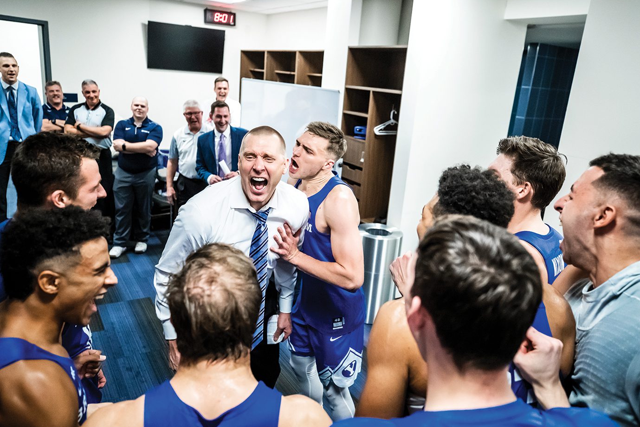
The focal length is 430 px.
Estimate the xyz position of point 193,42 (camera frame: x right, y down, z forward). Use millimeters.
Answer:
(-2220, -3010, 7558)

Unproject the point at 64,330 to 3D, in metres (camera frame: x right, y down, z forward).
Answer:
(-0.80, 0.37, 1.35)

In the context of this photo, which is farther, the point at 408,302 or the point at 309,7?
the point at 309,7

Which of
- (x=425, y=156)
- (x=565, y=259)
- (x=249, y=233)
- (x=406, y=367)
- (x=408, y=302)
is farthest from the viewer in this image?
(x=425, y=156)

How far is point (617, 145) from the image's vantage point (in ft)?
8.35

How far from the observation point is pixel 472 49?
354 cm

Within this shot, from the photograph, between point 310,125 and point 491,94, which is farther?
point 491,94

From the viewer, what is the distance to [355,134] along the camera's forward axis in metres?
4.50

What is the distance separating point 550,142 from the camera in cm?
438

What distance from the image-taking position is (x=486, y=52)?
3.60 metres

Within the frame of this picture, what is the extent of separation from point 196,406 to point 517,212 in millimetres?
1619

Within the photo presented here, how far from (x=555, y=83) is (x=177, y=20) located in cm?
611

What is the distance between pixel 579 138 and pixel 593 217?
1.80 meters

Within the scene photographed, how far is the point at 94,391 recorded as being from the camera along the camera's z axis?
5.07 feet

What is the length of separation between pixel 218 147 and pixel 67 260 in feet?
10.3

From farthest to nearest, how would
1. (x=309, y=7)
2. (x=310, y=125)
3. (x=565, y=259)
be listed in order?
(x=309, y=7) → (x=310, y=125) → (x=565, y=259)

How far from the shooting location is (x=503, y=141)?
221 centimetres

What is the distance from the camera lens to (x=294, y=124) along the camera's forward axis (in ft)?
15.6

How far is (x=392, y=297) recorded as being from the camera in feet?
12.1

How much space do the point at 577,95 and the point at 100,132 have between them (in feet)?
14.0

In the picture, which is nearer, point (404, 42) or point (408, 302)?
point (408, 302)

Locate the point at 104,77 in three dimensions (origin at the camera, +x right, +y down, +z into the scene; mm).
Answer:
(-3517, -2220, 7016)

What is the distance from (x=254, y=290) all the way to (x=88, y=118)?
4446 mm
